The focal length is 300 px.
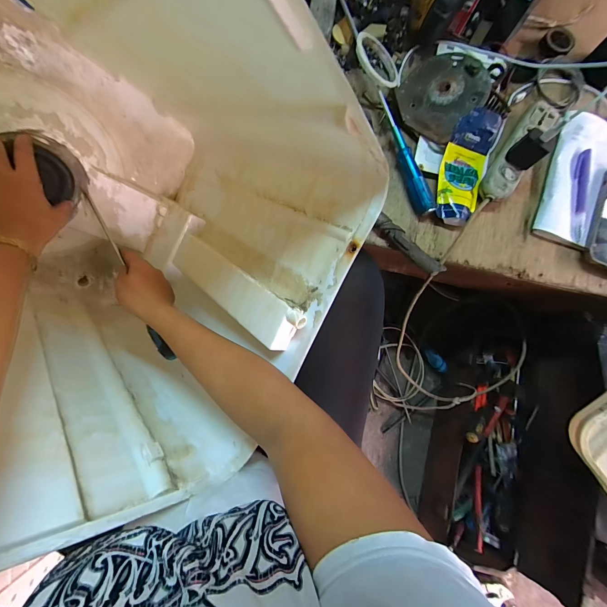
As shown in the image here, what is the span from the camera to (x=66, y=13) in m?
0.36

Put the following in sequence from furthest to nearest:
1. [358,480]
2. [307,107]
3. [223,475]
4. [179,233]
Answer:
[179,233]
[223,475]
[307,107]
[358,480]

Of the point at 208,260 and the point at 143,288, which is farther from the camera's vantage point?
the point at 208,260

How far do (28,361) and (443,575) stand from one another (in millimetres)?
475

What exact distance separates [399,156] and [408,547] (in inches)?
18.65

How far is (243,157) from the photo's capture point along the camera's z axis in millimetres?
477

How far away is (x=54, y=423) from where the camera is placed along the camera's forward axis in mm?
311

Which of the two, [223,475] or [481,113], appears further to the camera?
[481,113]

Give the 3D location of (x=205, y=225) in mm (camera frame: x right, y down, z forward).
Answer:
(-174, -137, 525)

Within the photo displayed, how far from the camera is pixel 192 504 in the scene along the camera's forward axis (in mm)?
309

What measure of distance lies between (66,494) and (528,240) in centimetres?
63.1

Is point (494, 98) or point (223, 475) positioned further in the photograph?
point (494, 98)

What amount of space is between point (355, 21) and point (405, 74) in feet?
0.37

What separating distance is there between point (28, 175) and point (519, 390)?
3.005ft

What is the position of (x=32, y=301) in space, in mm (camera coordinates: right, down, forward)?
(-474, -3, 519)

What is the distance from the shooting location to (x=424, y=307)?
0.73 metres

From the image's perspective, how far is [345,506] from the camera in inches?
8.13

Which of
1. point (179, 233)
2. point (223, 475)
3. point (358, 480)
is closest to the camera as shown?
point (358, 480)

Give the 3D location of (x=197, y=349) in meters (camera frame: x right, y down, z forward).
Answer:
(-0.120, 0.052, 0.334)

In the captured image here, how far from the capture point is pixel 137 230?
0.56 m

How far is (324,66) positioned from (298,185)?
0.19 meters

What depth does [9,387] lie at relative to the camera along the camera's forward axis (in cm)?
31.5

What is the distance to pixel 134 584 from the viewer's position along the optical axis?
19.4 centimetres
